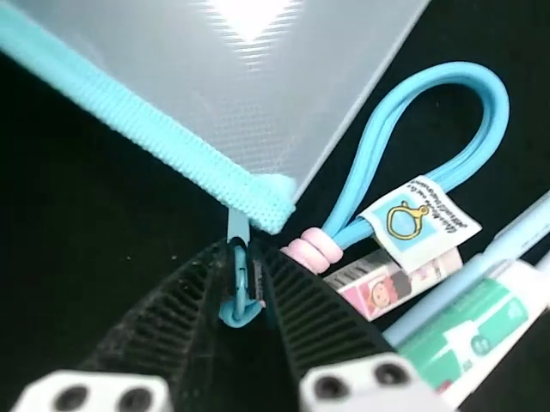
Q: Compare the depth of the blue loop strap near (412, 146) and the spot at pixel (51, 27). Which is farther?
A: The blue loop strap near (412, 146) is the farther one.
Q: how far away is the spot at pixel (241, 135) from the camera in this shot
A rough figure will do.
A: Roughly 14 centimeters from the viewpoint.
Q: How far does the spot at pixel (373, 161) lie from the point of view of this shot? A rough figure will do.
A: That's 14 centimeters.
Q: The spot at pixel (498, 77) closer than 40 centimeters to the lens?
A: Yes.
